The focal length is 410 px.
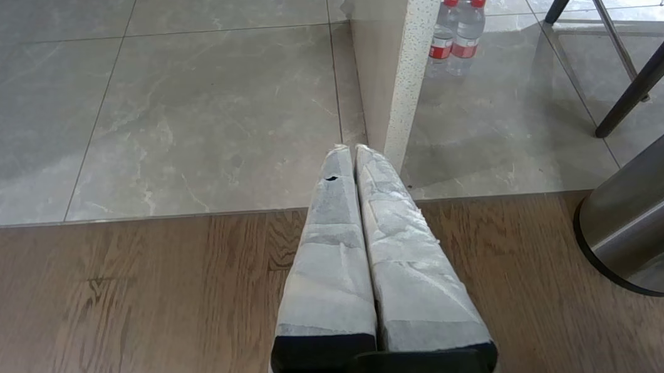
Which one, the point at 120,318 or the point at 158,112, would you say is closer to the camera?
the point at 120,318

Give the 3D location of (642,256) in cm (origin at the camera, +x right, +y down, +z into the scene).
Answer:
(53.0, 11.9, 71.5)

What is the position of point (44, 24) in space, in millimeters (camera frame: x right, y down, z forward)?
(-889, -500, 1208)

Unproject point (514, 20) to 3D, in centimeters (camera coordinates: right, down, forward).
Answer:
(53.9, -49.2, 121.3)

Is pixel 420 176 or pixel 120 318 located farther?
pixel 420 176

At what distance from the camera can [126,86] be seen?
1064 mm

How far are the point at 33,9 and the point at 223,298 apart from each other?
118.6 cm

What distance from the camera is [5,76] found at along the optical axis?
108.2 centimetres

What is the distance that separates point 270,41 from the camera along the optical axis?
1163 millimetres

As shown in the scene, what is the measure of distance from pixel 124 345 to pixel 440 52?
0.943 metres

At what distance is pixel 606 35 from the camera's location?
1.179 metres

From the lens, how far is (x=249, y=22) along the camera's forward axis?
121.2cm

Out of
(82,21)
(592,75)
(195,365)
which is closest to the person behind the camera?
(195,365)

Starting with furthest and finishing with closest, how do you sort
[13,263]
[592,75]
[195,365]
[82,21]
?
[82,21] > [592,75] > [13,263] > [195,365]

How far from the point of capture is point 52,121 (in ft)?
3.269

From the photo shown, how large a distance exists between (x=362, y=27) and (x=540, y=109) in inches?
19.28

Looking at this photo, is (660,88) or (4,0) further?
(4,0)

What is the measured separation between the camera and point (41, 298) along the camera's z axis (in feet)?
2.498

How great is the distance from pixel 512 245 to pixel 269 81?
0.704m

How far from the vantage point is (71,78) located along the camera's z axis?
1.080m

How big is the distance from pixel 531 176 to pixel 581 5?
2.301 feet

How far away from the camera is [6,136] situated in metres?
0.971

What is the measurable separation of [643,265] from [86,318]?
1004mm
